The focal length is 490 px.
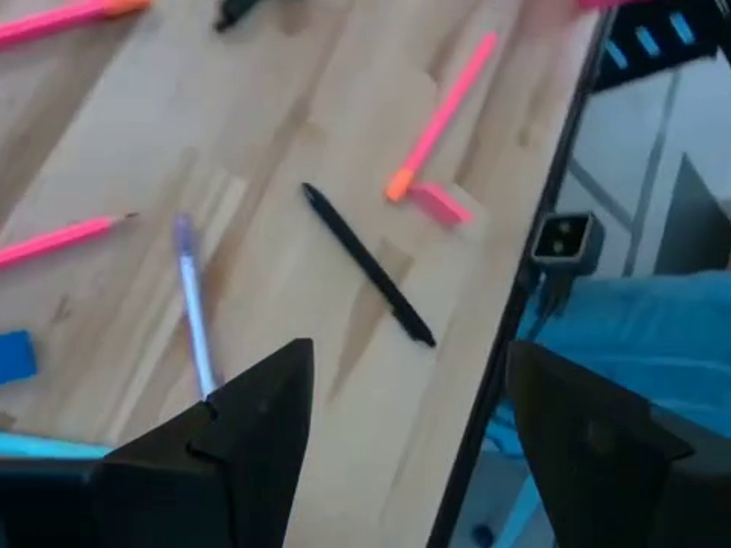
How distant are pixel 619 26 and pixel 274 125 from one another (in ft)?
1.944

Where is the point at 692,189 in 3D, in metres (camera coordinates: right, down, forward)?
(1.535, -0.397, 2.274)

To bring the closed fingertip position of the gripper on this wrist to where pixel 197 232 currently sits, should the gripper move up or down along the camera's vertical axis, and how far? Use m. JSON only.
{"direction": "up", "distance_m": 0.043}

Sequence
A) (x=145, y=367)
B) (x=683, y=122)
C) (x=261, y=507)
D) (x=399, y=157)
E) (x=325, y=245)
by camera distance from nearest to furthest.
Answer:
(x=261, y=507) < (x=145, y=367) < (x=325, y=245) < (x=399, y=157) < (x=683, y=122)

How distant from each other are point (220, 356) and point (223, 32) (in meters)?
0.183

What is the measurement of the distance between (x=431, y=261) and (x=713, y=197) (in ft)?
8.709

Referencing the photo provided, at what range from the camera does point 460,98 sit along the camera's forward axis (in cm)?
38.1

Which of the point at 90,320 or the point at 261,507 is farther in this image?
the point at 90,320

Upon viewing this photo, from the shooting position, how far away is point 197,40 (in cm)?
27.3

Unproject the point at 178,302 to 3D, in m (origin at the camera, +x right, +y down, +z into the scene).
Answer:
(-0.100, 0.015, 0.265)

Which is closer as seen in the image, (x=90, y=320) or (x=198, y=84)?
(x=90, y=320)

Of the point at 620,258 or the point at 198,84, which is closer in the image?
the point at 198,84

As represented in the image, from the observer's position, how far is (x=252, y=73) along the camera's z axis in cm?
29.1

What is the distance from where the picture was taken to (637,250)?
2.024 meters

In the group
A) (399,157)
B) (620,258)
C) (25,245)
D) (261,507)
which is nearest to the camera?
(261,507)

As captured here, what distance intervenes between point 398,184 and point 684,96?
2510mm

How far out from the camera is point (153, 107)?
26.0 cm

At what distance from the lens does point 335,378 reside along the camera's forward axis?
31.5 cm

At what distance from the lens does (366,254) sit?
1.061 ft

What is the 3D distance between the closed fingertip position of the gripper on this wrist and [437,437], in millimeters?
275

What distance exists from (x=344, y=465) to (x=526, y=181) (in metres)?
0.274

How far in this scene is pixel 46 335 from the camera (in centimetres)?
23.1

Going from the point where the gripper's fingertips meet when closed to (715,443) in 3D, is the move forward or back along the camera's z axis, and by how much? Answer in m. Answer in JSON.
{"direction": "back", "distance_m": 0.048}

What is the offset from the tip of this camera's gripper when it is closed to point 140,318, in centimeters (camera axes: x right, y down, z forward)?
(-12.7, 0.3, 14.5)

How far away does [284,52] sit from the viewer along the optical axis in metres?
0.302

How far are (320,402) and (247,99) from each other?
18.8 cm

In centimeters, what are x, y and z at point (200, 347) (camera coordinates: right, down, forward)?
(-8.9, 4.0, 26.6)
